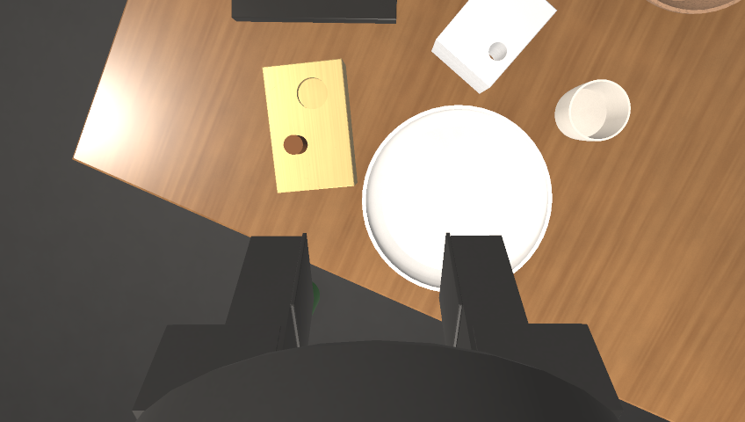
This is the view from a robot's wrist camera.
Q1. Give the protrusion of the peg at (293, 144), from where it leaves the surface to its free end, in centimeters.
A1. About 2 cm

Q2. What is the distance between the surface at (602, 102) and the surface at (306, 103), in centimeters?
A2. About 22 cm

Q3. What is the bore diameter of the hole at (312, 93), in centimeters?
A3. About 2 cm

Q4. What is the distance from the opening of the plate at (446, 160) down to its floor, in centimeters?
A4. About 1 cm

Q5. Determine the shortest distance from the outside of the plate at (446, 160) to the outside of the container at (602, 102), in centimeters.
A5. About 2 cm

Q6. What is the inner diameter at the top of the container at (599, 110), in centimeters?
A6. About 4 cm

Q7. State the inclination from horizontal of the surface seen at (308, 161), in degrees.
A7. About 0°

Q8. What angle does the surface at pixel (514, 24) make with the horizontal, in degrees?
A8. About 0°

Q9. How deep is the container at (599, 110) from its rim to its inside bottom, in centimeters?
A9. About 3 cm

